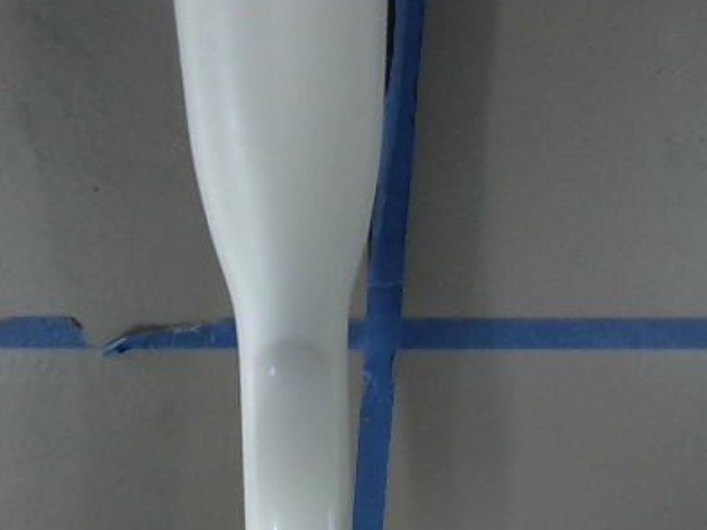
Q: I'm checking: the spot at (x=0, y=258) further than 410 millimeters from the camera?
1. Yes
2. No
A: 2.
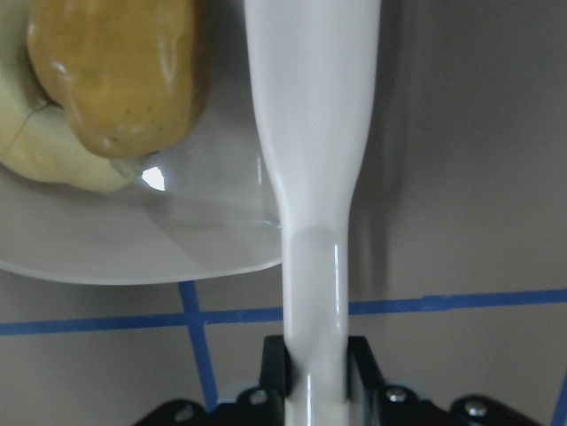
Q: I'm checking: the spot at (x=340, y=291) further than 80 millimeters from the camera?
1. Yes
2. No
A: 1.
